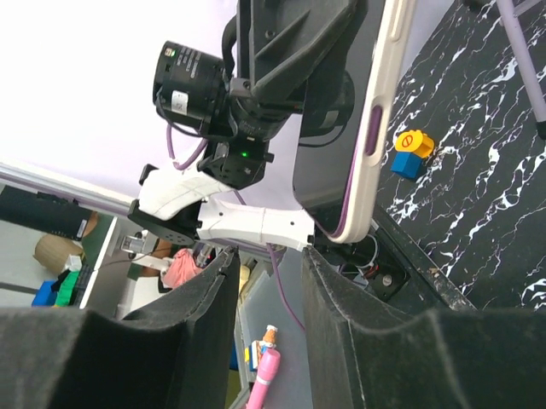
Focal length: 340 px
When you look at this photo, can you tell me which of the two, the phone @ (375, 128) or the point at (326, 345), is positioned farther away from the camera that took it?
the phone @ (375, 128)
closer one? the point at (244, 376) / the point at (496, 51)
the point at (496, 51)
distance camera the point at (349, 67)
Answer in centimetres.
14.1 cm
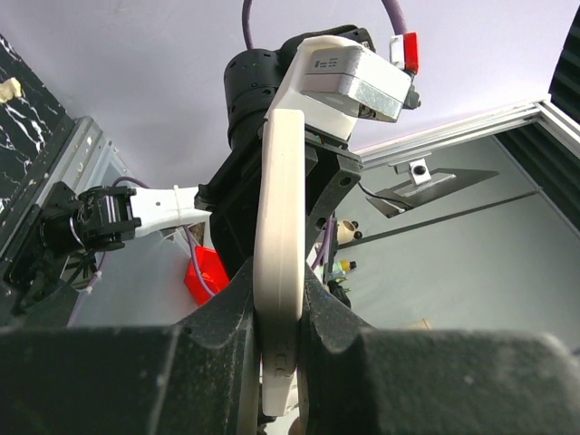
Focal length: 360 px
When you look at this photo, can you tell me which of the two, the cream case @ (281, 208) or the point at (511, 303), is positioned farther away from the camera that took it?
the point at (511, 303)
closer one? the point at (316, 83) / the point at (536, 173)
the point at (316, 83)
distance camera the point at (444, 366)
Answer in centimetres.
3.2 cm
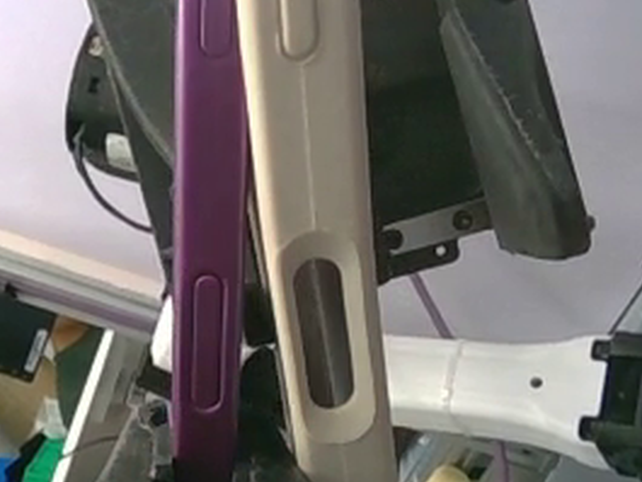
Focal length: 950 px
When you look at this photo, can you tell me which of the two, the beige case @ (296, 71) or the point at (408, 340), is positioned farther away from the camera that took it?
the point at (408, 340)
closer one? the point at (284, 110) / the point at (119, 139)
the point at (284, 110)
distance camera the point at (197, 408)
Answer in centimetres.
11.1 cm
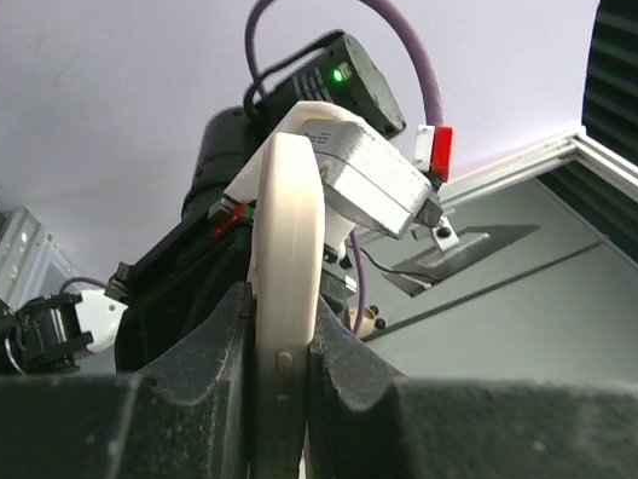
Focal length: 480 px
When you look at this photo, can you tell me which of the two, the point at (632, 36) or the case @ (286, 220), is positioned farther away from the camera that took it?
the point at (632, 36)
closer one? the point at (596, 101) / the point at (389, 191)
the point at (389, 191)
distance camera the point at (410, 327)
Answer in centimetres.
316.5 cm
